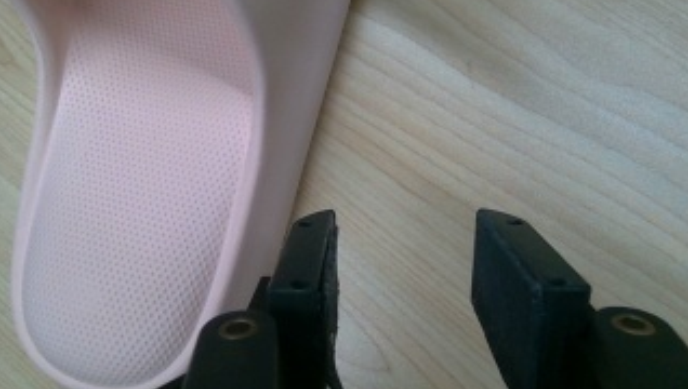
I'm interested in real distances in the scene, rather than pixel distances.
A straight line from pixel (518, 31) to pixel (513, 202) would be 60 millimeters long.
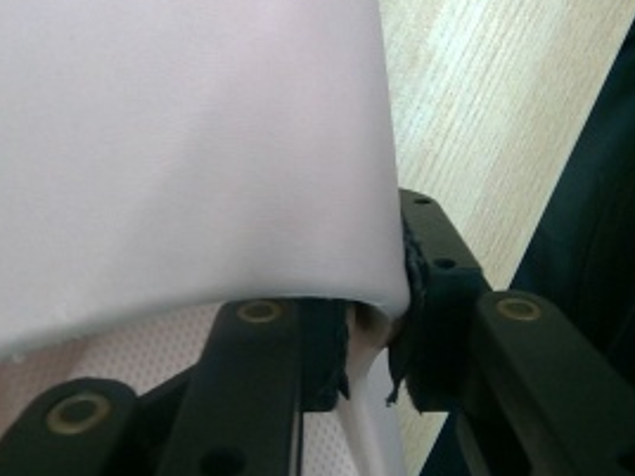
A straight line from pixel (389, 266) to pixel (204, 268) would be 33 millimeters long.
